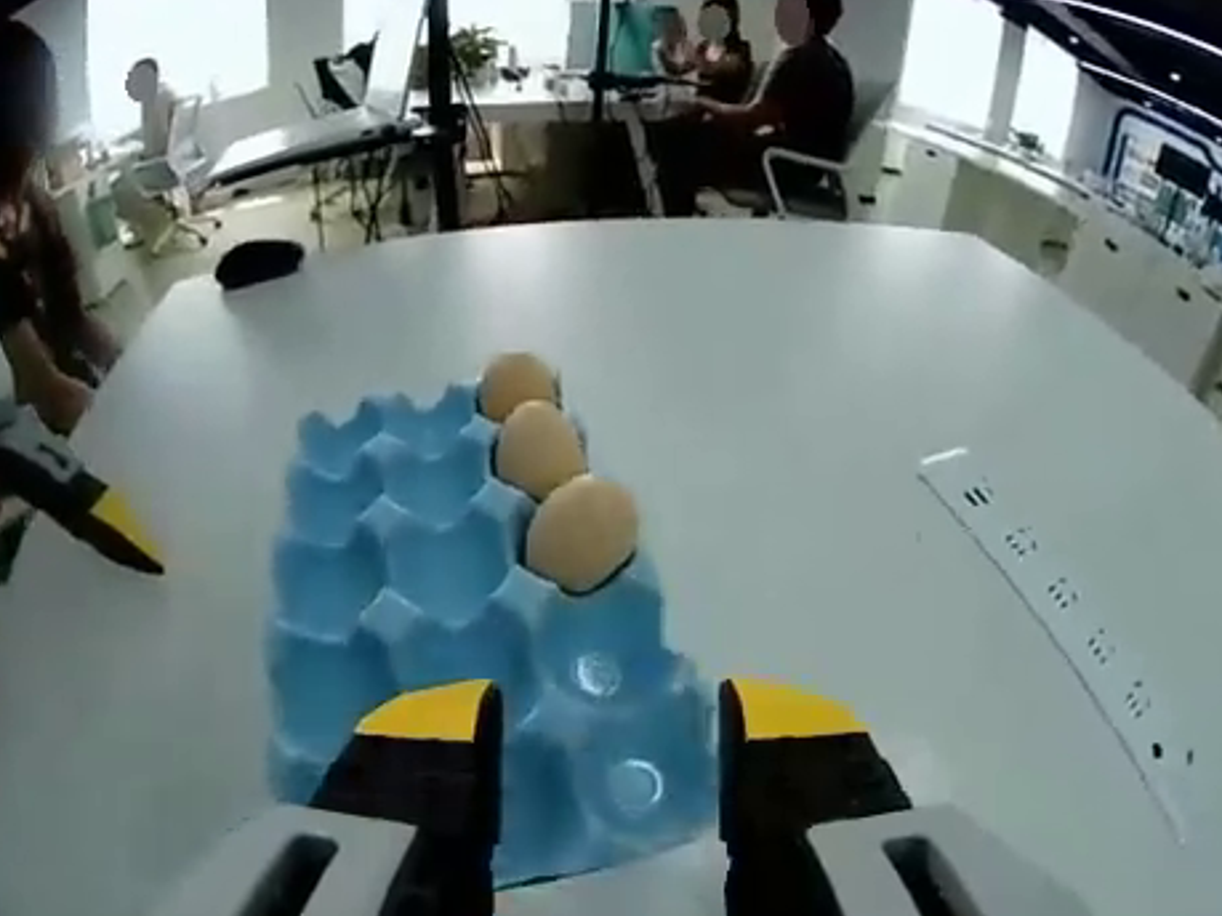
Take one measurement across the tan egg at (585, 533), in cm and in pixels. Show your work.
Physical size ≈ 3.8 cm
Endpoints: (538, 506), (628, 558)
Size in pixels = sqrt((628 - 538)^2 + (558 - 506)^2) = 104 px
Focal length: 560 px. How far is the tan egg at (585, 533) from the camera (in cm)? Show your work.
Depth = focal length * physical size / size in pixels = 560 * 3.8 / 104 = 20.5 cm
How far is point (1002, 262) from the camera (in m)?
0.691
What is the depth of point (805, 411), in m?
0.348
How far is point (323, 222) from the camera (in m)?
2.979
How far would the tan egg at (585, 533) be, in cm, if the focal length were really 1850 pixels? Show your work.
Depth = focal length * physical size / size in pixels = 1850 * 3.8 / 104 = 67.6 cm
